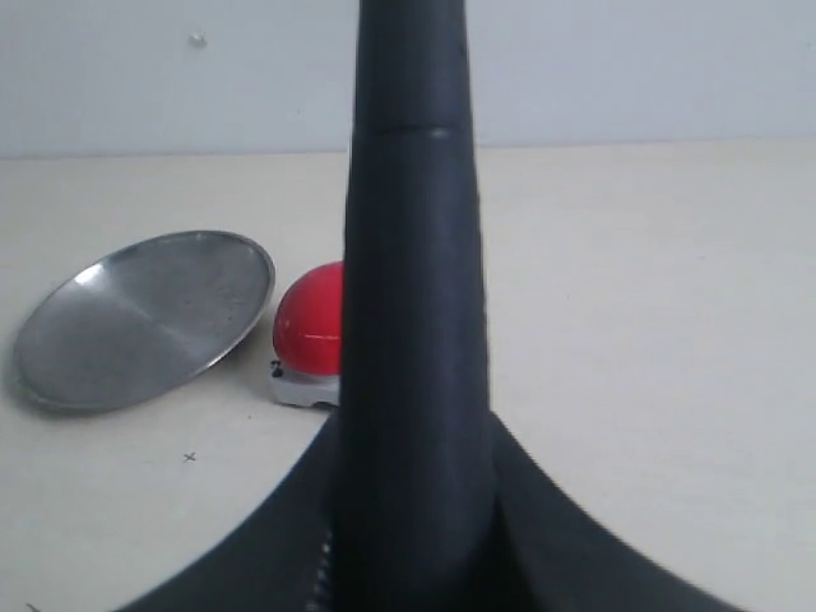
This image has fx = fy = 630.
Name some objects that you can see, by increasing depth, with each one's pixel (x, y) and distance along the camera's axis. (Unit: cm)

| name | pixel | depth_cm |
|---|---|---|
| red dome push button | [307, 321] | 37.2 |
| silver metal plate | [148, 318] | 49.3 |

